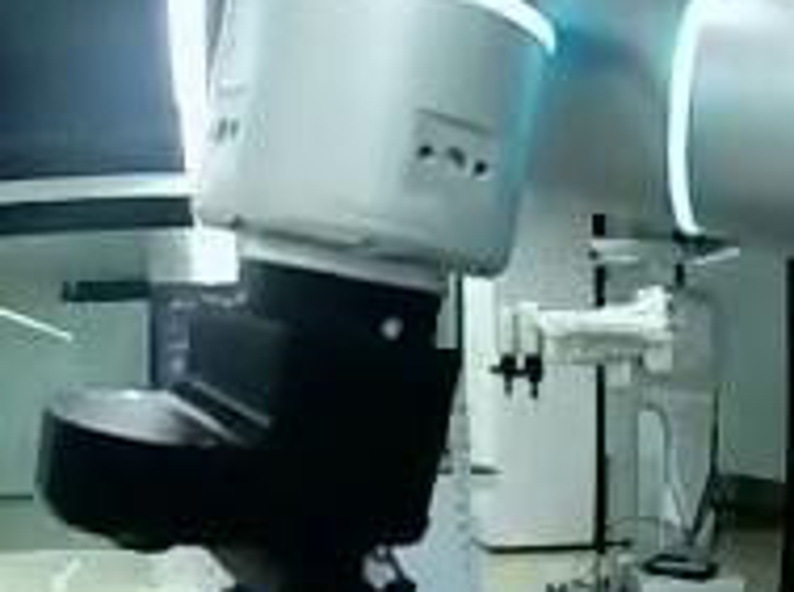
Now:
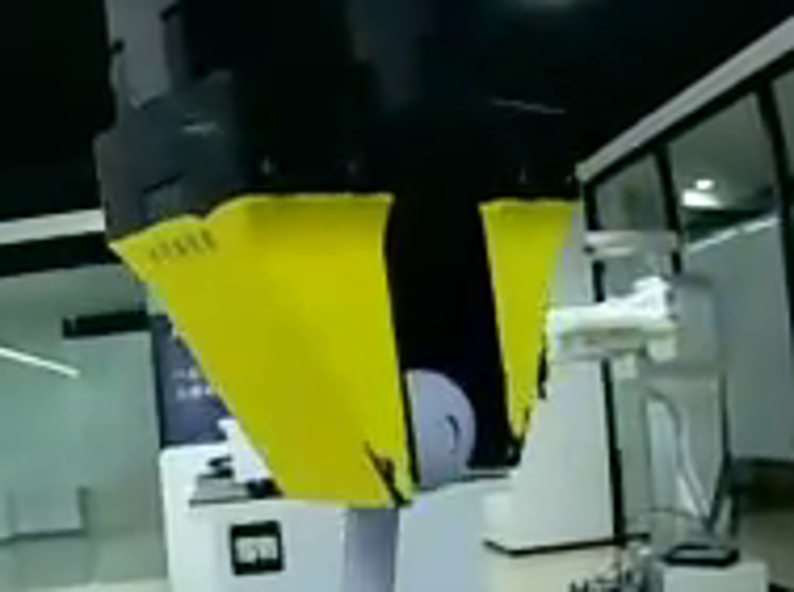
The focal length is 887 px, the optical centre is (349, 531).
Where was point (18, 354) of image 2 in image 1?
[15, 315]
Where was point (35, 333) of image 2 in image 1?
[34, 295]
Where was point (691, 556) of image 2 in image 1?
[670, 567]
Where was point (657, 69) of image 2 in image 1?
hidden
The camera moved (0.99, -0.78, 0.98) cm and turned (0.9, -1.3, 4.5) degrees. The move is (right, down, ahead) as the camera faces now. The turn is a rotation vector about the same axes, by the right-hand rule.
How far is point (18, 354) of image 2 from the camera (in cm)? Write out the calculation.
In image 1: (15, 315)
Lens distortion: too large to triangulate
Estimated depth ~ 481.6 cm
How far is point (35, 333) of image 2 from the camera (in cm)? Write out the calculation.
In image 1: (34, 295)
Lens distortion: too large to triangulate
Estimated depth ~ 482.0 cm
